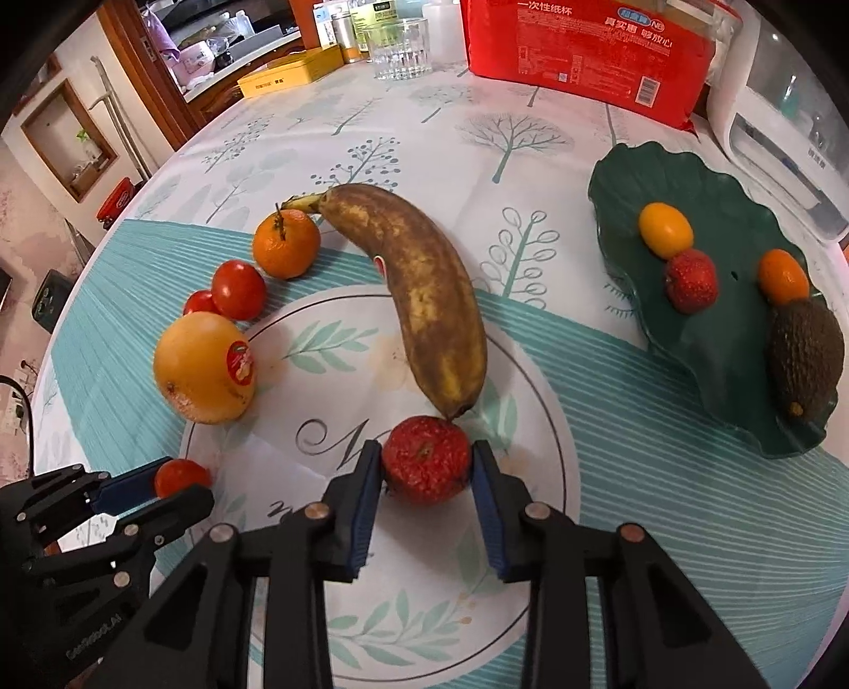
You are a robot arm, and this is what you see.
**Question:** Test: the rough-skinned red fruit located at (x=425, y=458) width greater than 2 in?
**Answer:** no

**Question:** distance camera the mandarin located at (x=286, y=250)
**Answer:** 15.1 cm

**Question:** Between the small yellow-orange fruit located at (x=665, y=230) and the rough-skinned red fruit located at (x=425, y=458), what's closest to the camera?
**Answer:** the rough-skinned red fruit

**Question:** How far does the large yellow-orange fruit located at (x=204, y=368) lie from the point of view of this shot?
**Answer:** 11.3 cm

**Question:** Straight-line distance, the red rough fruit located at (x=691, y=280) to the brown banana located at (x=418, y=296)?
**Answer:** 13.2 cm

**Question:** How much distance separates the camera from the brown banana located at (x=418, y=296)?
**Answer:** 11.7 cm

